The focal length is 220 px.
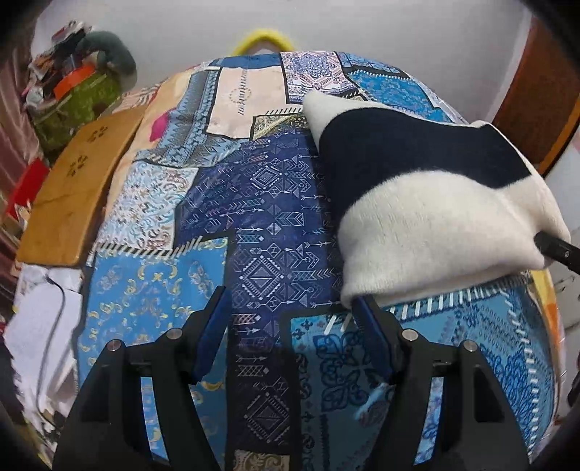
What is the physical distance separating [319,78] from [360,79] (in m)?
0.110

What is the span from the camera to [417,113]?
415 millimetres

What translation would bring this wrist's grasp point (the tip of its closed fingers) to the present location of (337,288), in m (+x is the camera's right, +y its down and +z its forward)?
(0.034, 0.005, 0.025)

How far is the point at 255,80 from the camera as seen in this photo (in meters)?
0.450

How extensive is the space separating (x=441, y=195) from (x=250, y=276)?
0.145 meters

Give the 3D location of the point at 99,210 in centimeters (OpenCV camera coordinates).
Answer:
(-38.3, -4.6, 32.3)

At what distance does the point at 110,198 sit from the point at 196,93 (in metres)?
0.313

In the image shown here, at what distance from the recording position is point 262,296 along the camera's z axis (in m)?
0.158

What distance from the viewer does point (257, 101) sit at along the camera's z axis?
17.27 inches

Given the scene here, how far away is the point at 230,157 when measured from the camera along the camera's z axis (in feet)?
0.872

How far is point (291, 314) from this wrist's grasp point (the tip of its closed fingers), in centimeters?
2.4

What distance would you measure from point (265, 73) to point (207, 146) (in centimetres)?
29.6

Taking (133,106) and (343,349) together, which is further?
(133,106)

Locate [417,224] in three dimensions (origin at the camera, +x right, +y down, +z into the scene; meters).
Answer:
(0.068, -0.005, 0.107)

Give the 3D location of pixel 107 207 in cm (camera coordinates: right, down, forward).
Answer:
(-29.7, -4.3, 27.0)

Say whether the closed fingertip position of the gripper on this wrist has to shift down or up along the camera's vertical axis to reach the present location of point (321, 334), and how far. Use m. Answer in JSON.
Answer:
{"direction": "down", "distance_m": 0.028}

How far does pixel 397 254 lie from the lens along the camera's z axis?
109 millimetres

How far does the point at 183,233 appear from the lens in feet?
0.732

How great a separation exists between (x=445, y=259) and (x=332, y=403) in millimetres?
106

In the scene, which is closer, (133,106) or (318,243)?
(318,243)

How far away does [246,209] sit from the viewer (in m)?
0.206

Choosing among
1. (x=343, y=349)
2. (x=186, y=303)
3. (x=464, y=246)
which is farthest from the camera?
(x=186, y=303)

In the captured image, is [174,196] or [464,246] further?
[174,196]

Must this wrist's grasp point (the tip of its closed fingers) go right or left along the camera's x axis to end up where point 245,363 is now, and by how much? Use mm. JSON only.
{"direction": "left", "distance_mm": 31}

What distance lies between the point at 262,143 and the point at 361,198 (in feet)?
0.615

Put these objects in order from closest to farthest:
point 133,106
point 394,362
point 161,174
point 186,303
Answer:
point 394,362 < point 186,303 < point 161,174 < point 133,106

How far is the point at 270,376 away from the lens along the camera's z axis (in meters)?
0.123
